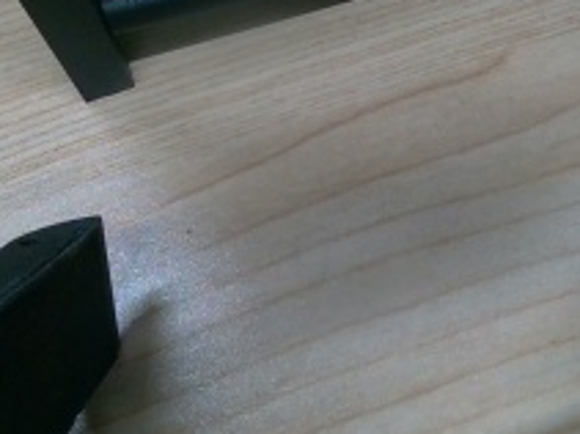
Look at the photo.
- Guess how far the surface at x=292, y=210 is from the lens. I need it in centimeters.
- ~10.9 centimeters
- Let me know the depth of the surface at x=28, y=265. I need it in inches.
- ~2.8 inches
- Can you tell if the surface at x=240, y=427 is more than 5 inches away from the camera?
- nope
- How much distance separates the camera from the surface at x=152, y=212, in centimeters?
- ~11.0 centimeters
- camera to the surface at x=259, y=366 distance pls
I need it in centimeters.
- ~9.7 centimeters
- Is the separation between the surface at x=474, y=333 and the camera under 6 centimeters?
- nope
